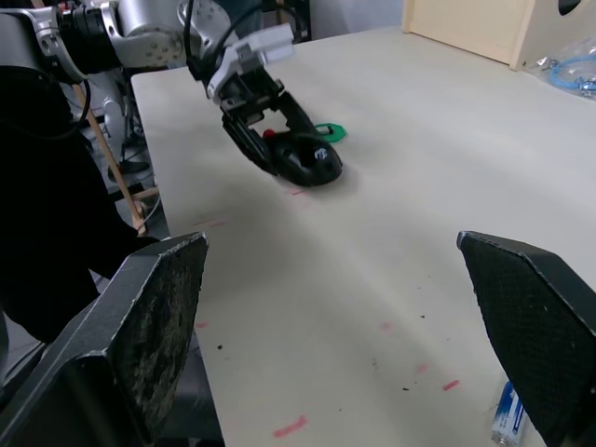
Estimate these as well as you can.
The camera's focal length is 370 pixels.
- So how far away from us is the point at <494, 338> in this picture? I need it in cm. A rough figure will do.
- Depth: 9 cm.
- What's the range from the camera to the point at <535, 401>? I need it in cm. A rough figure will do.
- It's roughly 7 cm from the lens.
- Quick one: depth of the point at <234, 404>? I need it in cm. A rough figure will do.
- Its depth is about 22 cm.
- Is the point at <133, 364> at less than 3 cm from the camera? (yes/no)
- no
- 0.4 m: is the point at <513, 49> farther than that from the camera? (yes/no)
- yes
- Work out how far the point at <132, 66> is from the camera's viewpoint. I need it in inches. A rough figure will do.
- Looks like 15 in.
